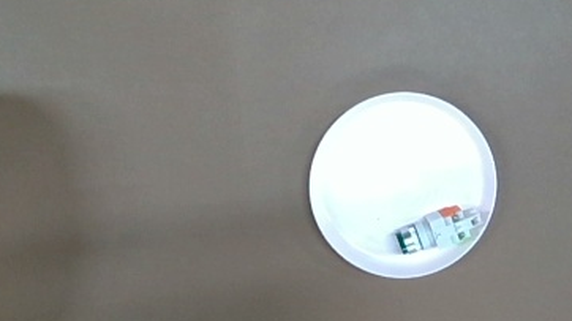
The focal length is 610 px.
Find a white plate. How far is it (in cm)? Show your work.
Pixel: (381, 163)
Edges: (308, 185), (498, 185)
Size in pixels = 498 - 308 = 190 px
Real size ≈ 18.9 cm
Distance from the camera = focal length · real size / size in pixels = 610 · 18.9 / 190 = 60.7 cm
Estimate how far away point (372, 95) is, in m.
0.61
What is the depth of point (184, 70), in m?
0.62
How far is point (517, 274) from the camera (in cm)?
63.3
